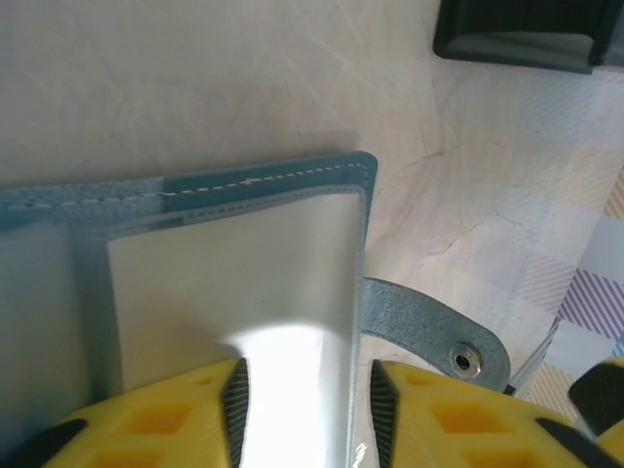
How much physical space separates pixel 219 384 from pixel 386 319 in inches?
2.44

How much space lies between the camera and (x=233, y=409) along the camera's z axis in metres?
0.081

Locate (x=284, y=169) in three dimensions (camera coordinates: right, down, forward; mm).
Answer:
(-5, -14, 84)

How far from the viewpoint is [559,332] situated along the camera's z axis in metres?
0.619

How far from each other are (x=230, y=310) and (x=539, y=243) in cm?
30.3

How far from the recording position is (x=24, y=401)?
0.061 m

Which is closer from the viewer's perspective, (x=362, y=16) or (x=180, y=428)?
(x=180, y=428)

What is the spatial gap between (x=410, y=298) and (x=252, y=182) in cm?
6.5

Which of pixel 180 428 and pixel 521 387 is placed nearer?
pixel 180 428

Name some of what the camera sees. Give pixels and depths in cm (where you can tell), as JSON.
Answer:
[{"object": "snap strap", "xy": [429, 335], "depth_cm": 11.4}, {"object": "clear sleeve", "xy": [244, 273]}]

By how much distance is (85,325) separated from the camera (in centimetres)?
6.4

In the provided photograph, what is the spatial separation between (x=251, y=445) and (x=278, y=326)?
0.040 metres

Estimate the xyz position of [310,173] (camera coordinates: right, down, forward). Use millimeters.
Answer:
(1, -14, 89)

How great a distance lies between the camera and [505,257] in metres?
0.251

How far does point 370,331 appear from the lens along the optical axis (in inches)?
4.87

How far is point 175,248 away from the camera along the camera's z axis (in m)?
0.071

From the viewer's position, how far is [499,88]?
0.155 meters

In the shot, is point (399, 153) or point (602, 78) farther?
point (602, 78)
